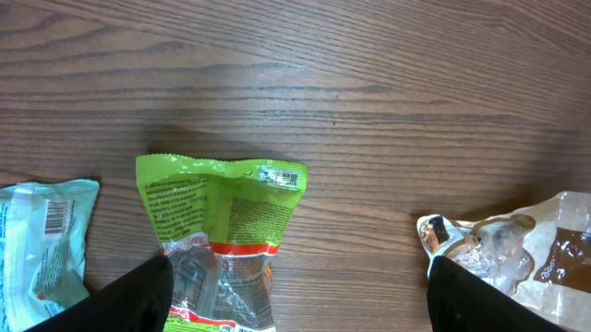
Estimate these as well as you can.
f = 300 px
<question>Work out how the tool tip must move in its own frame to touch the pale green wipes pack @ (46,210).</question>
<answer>left by 185 mm, down by 54 mm and forward by 112 mm</answer>
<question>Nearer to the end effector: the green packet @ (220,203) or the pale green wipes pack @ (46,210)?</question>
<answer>green packet</answer>
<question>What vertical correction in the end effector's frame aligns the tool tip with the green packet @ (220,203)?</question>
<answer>down by 61 mm</answer>
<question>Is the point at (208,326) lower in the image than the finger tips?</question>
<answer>yes</answer>
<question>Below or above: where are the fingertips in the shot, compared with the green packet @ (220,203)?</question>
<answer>below</answer>
